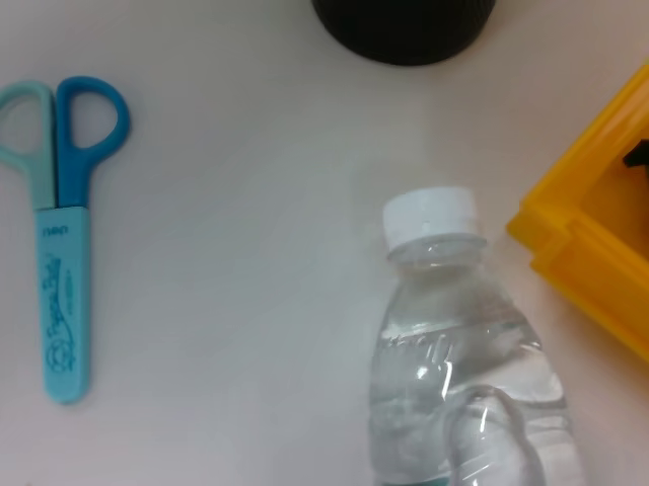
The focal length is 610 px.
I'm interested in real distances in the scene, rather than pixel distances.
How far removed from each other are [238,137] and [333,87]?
1.73 inches

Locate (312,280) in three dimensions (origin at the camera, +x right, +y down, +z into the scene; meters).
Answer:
(-0.007, 0.014, 0.225)

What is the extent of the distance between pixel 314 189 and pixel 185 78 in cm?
7.0

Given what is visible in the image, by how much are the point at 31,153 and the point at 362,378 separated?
0.482ft

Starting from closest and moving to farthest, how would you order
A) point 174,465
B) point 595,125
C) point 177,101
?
point 595,125, point 174,465, point 177,101

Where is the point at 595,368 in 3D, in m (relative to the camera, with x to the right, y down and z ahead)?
(0.095, 0.045, 0.223)

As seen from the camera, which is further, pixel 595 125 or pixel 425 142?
pixel 425 142

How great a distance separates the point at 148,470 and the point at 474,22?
20.6 cm

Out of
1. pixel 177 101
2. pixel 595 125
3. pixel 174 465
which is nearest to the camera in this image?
pixel 595 125

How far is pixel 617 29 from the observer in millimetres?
268

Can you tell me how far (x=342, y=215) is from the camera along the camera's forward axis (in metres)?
0.234

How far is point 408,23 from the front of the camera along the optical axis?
0.786ft

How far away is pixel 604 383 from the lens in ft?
0.726

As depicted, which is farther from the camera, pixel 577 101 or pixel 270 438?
pixel 577 101

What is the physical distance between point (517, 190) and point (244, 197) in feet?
0.349

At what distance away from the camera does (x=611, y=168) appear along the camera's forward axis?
0.793 feet

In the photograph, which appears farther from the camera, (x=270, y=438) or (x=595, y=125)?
(x=270, y=438)

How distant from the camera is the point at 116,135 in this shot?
0.765ft

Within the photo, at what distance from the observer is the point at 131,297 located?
0.219m

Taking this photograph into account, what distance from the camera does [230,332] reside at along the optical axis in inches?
8.56

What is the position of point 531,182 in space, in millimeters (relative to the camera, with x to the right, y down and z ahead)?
(79, -24, 244)

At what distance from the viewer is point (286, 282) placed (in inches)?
8.82

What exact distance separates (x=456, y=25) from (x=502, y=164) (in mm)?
58
